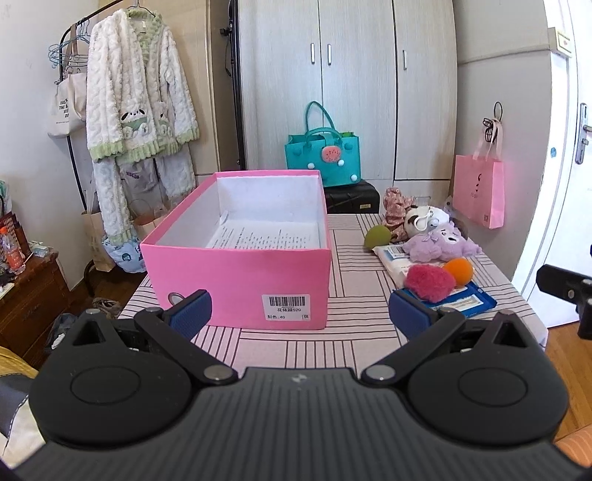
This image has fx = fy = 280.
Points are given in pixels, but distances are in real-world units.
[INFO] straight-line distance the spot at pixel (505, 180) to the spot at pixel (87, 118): 152.4 centimeters
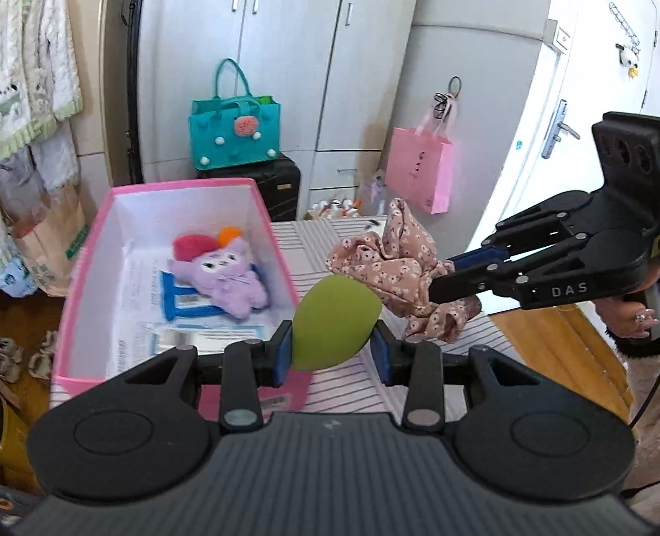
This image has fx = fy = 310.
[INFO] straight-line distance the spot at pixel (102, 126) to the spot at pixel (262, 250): 106.1 centimeters
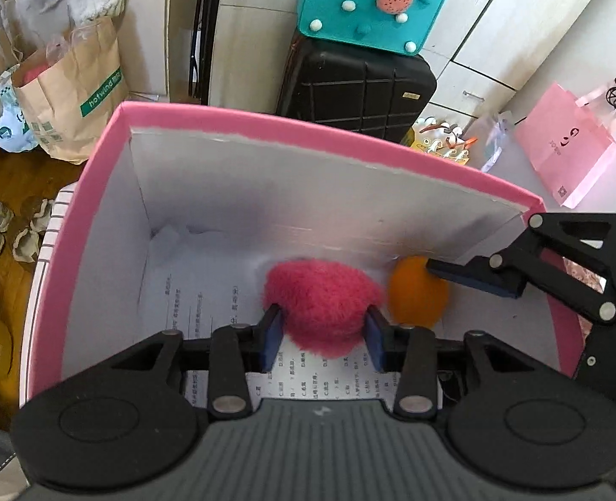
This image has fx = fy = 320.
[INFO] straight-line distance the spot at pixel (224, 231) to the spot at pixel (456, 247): 13.9 centimeters
